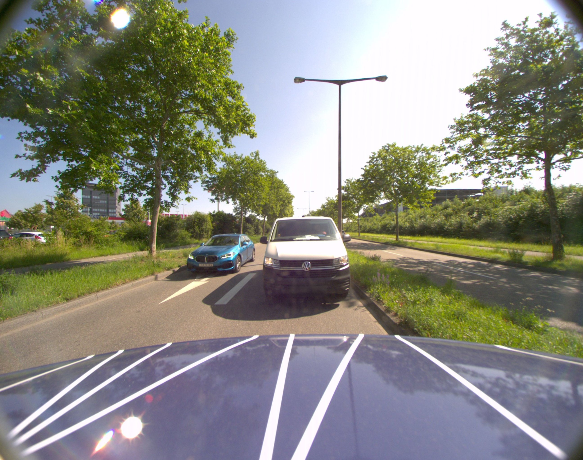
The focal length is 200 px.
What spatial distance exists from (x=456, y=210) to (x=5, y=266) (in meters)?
48.2

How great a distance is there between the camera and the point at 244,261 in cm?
857

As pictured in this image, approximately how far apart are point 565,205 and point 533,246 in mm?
4140

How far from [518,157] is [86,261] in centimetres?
2400

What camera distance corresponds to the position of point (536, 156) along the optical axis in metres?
11.2

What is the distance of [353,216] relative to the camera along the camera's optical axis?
5093 cm

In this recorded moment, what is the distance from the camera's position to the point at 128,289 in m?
5.72

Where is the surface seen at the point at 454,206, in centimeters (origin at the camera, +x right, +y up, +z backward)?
(2762, 450, -3505)

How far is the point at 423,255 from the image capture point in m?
13.5

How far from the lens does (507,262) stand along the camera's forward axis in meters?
9.50

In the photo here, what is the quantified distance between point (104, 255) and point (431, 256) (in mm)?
20961

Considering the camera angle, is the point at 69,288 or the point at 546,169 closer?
the point at 69,288

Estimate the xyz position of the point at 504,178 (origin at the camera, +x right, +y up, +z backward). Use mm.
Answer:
(12134, 3061, -11706)

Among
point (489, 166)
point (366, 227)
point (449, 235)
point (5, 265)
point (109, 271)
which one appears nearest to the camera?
point (109, 271)

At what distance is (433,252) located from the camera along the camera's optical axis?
14.3m

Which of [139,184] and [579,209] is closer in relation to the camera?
[139,184]

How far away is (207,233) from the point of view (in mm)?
28187

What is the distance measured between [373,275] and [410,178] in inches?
771

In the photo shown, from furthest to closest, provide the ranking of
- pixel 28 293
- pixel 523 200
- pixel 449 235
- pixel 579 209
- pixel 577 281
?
pixel 449 235, pixel 523 200, pixel 579 209, pixel 577 281, pixel 28 293

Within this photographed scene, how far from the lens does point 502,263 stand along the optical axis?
956cm

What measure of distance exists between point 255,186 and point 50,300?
20.1 metres

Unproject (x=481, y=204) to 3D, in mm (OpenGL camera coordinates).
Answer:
(26266, 3798, -28465)

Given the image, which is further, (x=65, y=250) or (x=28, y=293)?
(x=65, y=250)
